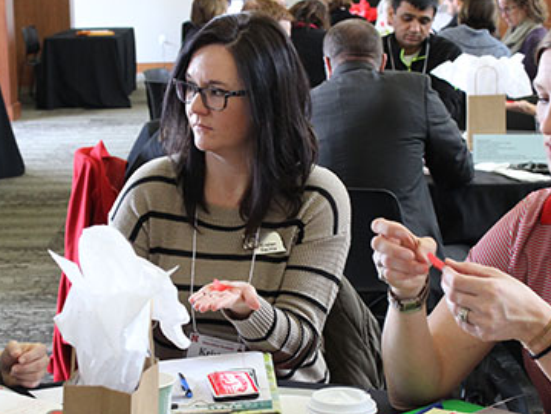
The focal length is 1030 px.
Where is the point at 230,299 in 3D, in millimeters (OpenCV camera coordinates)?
(-82, 167, 1859)

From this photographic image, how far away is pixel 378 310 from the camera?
3414 millimetres

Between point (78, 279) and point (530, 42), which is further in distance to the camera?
point (530, 42)

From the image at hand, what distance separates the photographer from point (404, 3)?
5474 mm

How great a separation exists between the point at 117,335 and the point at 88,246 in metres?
0.12

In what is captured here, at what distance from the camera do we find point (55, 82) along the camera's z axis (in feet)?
39.1

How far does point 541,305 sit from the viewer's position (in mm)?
1498

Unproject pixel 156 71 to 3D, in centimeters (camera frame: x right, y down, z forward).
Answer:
(-70, -80, 609)

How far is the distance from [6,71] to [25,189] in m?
3.04

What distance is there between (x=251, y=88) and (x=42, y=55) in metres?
9.99

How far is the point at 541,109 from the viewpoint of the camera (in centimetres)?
197

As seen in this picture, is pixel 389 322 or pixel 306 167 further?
pixel 306 167

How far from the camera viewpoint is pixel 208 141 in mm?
2318

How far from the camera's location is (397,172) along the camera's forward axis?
12.1ft

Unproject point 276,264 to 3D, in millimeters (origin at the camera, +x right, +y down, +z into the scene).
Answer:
(1, 127, 2272)

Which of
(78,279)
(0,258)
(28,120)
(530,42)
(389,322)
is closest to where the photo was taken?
(78,279)

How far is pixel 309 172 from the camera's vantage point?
2.37 m

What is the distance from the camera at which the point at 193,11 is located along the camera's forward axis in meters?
6.81

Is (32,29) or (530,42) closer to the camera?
(530,42)

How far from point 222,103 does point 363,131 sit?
145 centimetres

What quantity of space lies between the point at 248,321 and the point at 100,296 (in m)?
0.85

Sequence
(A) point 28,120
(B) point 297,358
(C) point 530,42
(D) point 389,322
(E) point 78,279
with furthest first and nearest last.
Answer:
(A) point 28,120 > (C) point 530,42 > (B) point 297,358 > (D) point 389,322 > (E) point 78,279

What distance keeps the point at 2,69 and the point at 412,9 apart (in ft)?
19.2
